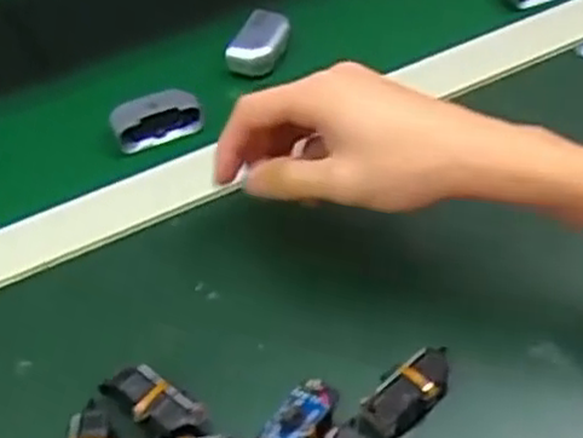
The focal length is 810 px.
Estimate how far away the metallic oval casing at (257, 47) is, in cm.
57.3
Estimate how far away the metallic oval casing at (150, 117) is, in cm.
52.8
